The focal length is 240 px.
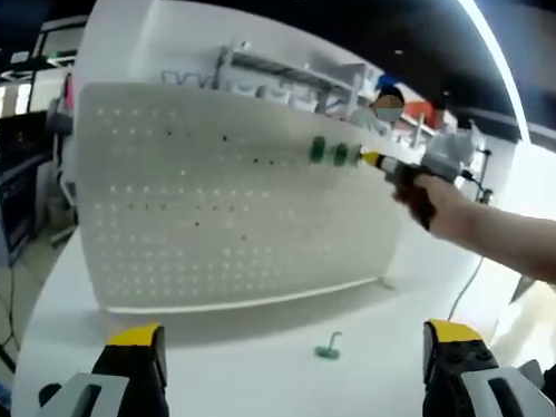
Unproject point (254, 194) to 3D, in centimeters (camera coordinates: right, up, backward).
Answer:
(-3.6, 2.1, -36.2)

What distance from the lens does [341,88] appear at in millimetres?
2600

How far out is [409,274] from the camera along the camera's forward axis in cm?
67.0

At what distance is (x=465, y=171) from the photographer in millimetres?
258

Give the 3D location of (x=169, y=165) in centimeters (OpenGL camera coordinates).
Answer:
(-14.6, 5.8, -29.2)

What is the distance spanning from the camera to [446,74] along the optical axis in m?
2.490

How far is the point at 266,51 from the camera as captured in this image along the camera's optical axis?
241.0 centimetres

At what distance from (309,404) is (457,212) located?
335 mm

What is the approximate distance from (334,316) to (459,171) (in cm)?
36.7

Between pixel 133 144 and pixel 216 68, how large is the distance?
2.569m

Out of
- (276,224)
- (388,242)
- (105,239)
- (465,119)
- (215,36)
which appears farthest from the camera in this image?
(465,119)

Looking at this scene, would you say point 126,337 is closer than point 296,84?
Yes

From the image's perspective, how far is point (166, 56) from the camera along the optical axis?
6.574 feet

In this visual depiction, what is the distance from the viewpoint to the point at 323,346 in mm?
369

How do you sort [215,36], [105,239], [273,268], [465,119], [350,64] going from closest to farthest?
1. [105,239]
2. [273,268]
3. [215,36]
4. [350,64]
5. [465,119]

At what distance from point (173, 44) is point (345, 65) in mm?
2184

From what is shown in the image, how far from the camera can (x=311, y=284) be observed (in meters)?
0.498

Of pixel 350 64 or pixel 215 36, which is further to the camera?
pixel 350 64

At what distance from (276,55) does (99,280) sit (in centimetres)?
295.8

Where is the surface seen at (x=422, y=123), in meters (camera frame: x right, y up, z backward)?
(2.378, 1.444, -3.224)

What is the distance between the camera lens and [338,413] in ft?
0.773

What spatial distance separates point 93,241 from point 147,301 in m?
0.144

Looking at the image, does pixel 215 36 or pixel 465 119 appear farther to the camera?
pixel 465 119
